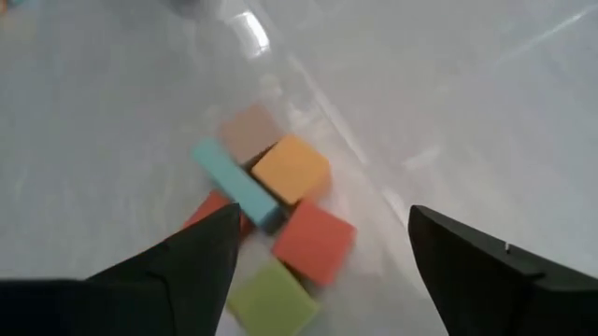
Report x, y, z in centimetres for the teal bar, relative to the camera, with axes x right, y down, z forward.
(-3.1, 1.1, 15.9)

